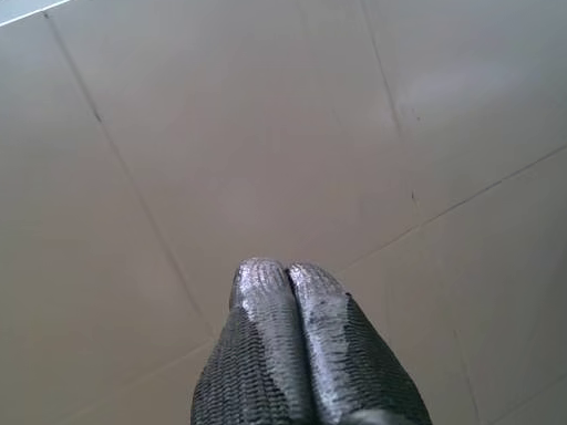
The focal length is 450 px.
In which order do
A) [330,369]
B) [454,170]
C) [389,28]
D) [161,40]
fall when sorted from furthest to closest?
[454,170] → [389,28] → [161,40] → [330,369]

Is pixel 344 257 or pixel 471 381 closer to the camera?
pixel 344 257

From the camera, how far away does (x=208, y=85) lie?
29.3 cm

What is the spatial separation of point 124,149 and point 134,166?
12 millimetres

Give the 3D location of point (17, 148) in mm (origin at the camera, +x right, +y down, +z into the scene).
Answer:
(-159, -38, 261)

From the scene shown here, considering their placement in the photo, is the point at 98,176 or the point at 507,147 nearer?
the point at 98,176

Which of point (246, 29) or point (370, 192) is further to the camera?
point (370, 192)

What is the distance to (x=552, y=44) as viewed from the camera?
0.392 metres

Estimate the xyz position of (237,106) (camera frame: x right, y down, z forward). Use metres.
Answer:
(-0.031, -0.070, 0.303)

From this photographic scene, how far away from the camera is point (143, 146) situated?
287 mm

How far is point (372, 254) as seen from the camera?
14.73 inches

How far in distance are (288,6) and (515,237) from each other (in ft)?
0.966

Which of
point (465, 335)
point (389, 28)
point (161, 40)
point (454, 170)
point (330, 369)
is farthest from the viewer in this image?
point (465, 335)

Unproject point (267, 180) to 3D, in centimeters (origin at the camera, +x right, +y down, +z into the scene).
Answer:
(-1.2, -2.2, 32.4)

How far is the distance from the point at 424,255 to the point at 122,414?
27.8 cm

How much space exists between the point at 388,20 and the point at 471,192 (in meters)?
0.162

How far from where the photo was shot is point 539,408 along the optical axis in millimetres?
502

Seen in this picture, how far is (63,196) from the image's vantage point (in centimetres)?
27.6

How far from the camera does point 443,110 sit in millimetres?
368

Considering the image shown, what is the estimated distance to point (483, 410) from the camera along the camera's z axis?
47.0 cm

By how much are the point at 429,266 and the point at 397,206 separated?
68mm

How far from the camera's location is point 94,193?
11.12 inches

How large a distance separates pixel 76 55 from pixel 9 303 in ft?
0.533
